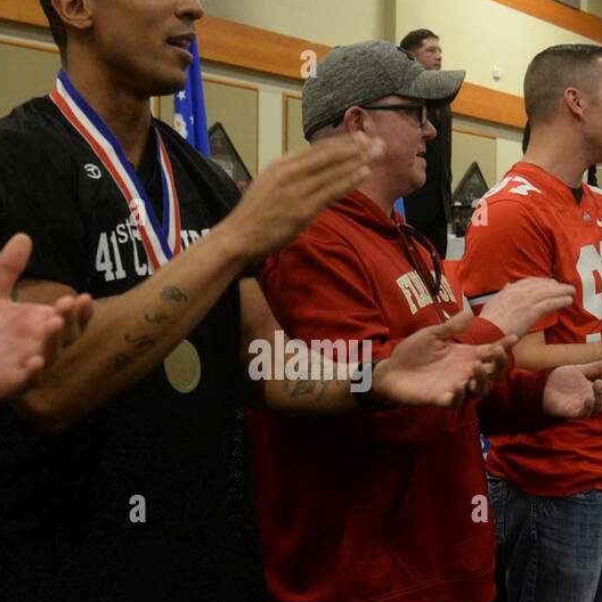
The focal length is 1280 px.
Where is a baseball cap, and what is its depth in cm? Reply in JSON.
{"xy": [369, 82], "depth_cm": 217.0}
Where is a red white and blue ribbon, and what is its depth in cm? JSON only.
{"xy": [127, 175], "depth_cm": 171.6}
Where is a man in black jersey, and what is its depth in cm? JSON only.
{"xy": [133, 417], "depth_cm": 165.4}
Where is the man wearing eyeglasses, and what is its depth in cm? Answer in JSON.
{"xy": [379, 474], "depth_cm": 203.7}
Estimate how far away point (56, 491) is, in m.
1.623
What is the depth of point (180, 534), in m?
1.680
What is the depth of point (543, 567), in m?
2.566
